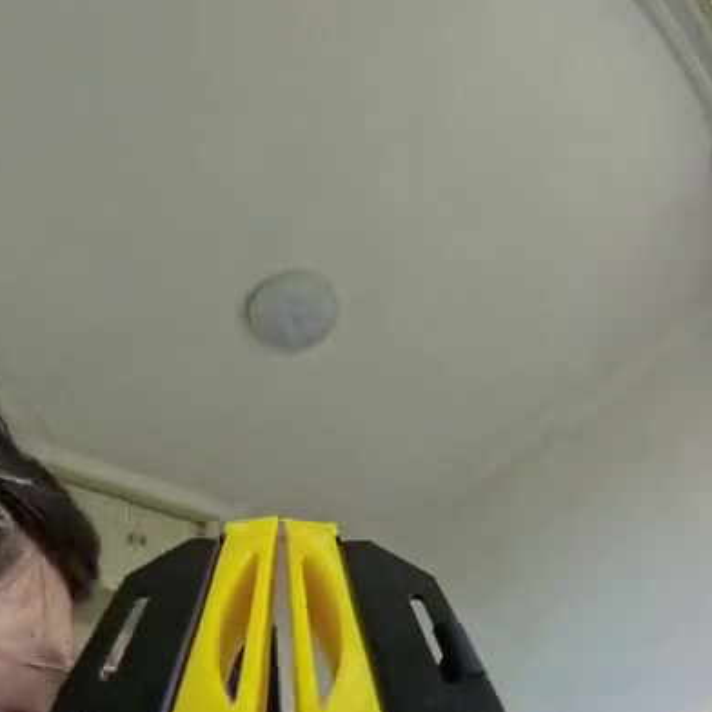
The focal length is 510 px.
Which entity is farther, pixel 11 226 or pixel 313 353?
pixel 313 353

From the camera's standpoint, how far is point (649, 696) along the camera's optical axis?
12.683 ft

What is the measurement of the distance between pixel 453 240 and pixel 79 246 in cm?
314.2

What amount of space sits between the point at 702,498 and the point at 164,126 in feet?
18.977

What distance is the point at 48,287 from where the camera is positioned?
4173 mm

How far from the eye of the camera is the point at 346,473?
246.14 inches

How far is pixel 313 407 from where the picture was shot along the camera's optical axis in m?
5.579

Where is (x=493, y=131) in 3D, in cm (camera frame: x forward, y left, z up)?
(407.9, -109.1, 182.3)

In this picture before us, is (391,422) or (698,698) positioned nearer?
(698,698)

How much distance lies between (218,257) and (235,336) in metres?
0.837

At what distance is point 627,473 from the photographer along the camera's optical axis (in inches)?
211.25

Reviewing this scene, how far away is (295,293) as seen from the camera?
4754 millimetres

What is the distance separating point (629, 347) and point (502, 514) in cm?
255.3

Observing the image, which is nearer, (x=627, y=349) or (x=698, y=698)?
(x=698, y=698)

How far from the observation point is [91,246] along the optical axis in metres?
4.071

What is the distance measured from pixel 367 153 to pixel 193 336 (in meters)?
2.247

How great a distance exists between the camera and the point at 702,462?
4807 mm

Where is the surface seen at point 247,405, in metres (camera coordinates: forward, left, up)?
(5.423, 1.132, -0.501)

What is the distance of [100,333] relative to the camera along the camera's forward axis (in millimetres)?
4569

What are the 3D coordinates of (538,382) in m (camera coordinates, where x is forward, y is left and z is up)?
(5.762, -2.037, -0.206)

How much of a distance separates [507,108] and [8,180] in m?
3.811
